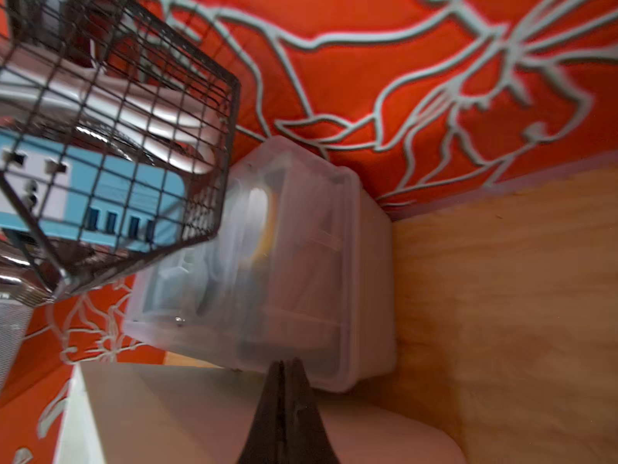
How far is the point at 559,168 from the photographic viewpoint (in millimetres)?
272

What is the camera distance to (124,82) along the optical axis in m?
0.153

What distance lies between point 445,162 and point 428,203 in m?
0.062

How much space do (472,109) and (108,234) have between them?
0.993 feet

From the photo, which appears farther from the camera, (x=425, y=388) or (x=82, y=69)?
(x=425, y=388)

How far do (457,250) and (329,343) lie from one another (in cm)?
18.3

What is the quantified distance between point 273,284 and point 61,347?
33.20 inches

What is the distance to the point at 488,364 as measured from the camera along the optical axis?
0.850 ft

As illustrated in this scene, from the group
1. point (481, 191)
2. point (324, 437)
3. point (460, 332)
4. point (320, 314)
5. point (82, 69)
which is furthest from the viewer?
point (481, 191)

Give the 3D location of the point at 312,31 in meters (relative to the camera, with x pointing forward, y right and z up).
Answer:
(0.201, 0.002, 0.146)

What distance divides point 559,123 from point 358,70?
0.183 m

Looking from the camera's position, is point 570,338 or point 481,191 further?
point 481,191

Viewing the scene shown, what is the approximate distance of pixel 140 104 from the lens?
0.153 meters

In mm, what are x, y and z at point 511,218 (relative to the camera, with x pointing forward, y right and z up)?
(284, 204, 13)

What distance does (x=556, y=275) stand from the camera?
247 millimetres

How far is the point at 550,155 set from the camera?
0.273 m

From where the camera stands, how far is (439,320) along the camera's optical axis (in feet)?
0.977

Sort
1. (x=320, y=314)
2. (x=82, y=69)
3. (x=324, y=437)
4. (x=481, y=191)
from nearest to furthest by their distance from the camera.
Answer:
(x=324, y=437), (x=82, y=69), (x=320, y=314), (x=481, y=191)

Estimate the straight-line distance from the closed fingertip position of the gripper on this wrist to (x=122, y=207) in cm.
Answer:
13.5

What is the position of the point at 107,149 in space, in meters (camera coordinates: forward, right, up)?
(0.147, -0.123, 0.047)

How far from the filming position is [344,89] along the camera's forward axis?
9.48 inches

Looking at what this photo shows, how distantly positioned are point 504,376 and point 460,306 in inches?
2.49

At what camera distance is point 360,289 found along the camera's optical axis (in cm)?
26.6

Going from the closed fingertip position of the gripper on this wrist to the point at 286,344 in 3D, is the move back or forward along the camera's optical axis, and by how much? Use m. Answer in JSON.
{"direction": "forward", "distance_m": 0.107}

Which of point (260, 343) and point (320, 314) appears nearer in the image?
point (260, 343)

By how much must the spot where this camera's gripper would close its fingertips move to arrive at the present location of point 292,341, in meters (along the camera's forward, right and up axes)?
(0.110, -0.005, -0.031)

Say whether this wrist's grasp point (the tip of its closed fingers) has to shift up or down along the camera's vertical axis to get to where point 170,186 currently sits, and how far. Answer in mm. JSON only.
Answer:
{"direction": "up", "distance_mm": 76}
